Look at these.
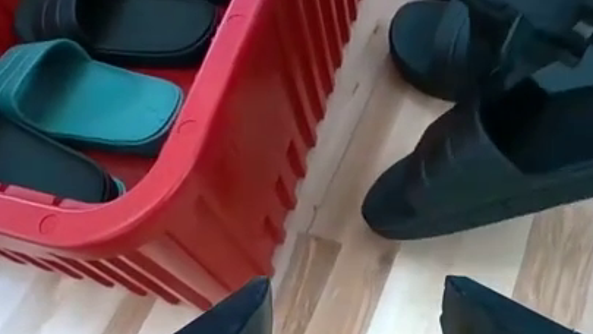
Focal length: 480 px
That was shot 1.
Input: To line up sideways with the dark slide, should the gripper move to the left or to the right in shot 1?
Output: right
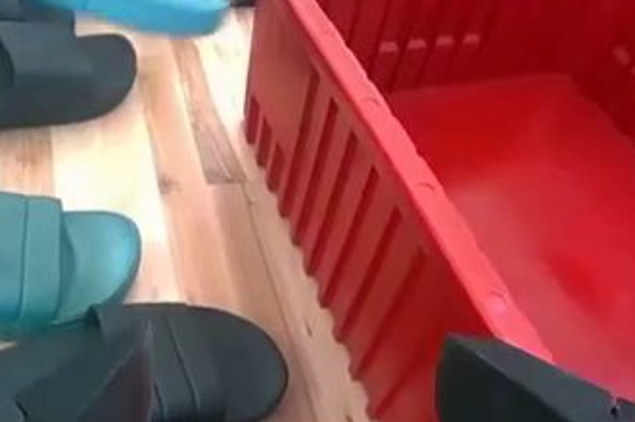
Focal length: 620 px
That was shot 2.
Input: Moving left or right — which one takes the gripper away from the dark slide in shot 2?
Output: right
